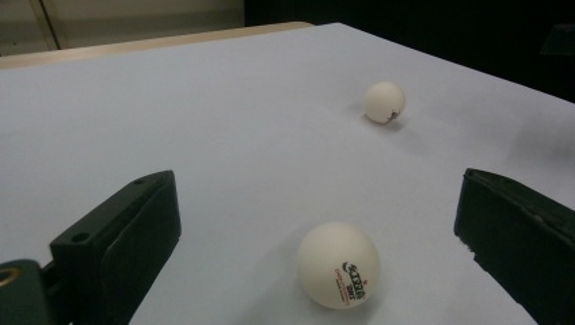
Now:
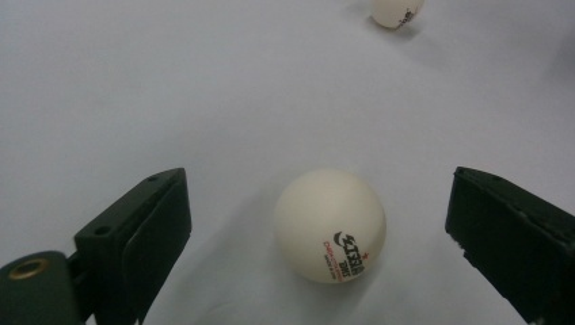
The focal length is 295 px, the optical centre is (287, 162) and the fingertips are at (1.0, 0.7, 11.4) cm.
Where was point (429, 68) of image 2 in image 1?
[413, 153]
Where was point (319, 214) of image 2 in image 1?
[330, 250]
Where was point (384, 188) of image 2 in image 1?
[381, 244]
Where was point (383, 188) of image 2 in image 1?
[379, 244]
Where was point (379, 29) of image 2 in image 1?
[371, 123]
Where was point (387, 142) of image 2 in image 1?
[381, 209]
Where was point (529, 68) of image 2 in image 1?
[493, 153]
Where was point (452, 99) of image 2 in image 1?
[433, 177]
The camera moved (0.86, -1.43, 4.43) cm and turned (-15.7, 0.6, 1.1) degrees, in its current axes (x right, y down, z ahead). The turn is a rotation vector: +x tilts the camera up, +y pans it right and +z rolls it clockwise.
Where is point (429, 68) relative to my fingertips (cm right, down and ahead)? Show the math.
Same point in image 1: (413, 153)
Lens distortion: small
Corrected for the turn = (413, 153) rotated by (15.7, -0.6, -1.1) degrees = (414, 67)
Disparity in x = 414 - 429 = -15 px
Pixels from centre = 414 - 287 = 127 px
Depth = (focal length × move right - pixels from centre × move ahead) / disparity = (295 × 0.86 - 127 × 4.43) / (-15) = (253.7 - 562.61) / (-15) = -308.91 / (-15) = 20.6 cm
Right of the camera = (x - centre x) × depth / focal length = (429 - 287) × 20.6 / 295 = 9.9 cm
Down from the camera = (y - centre y) × depth / focal length = (68 - 162) × 20.6 / 295 = -6.6 cm
Offset = (right, down, depth) - fingertips = (9.9, -6.6, 20.6) - (1.0, 0.7, 11.4) = (8.9, -7.3, 9.2) cm
Between the fingers? no
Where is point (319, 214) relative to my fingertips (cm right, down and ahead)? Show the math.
Same point in image 1: (330, 250)
Lens distortion: small
Corrected for the turn = (330, 250) rotated by (15.7, -0.6, -1.1) degrees = (326, 166)
Disparity in y = 166 - 214 = -48 px
Pixels from centre = 166 - 162 = 4 px
Depth = (focal length × move down - pixels from centre × move ahead) / disparity = (295 × (-1.43) - 4 × 4.43) / (-48) = (-421.85 - 17.72) / (-48) = -439.57 / (-48) = 9.2 cm
Right of the camera = (x - centre x) × depth / focal length = (319 - 287) × 9.2 / 295 = 1.0 cm
Down from the camera = (y - centre y) × depth / focal length = (214 - 162) × 9.2 / 295 = 1.6 cm
Offset = (right, down, depth) - fingertips = (1.0, 1.6, 9.2) - (1.0, 0.7, 11.4) = (0.0, 0.9, -2.2) cm
Between the fingers? yes
